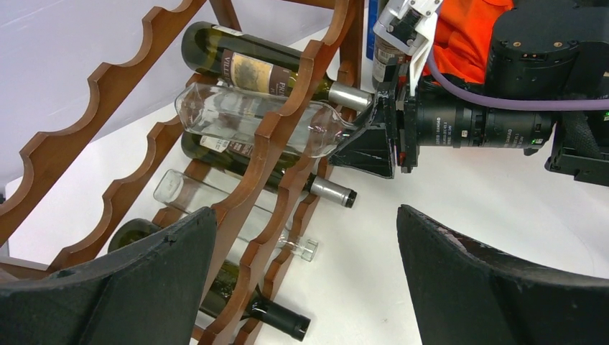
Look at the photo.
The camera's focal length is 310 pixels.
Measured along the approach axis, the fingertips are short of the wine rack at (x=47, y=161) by 12.0 cm.
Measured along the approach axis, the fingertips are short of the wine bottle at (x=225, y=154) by 24.9 cm.
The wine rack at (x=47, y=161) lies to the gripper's left.
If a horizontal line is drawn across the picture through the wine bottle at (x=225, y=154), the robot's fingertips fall below it.
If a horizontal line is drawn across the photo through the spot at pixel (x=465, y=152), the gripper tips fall below it.
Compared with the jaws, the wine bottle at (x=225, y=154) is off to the left.
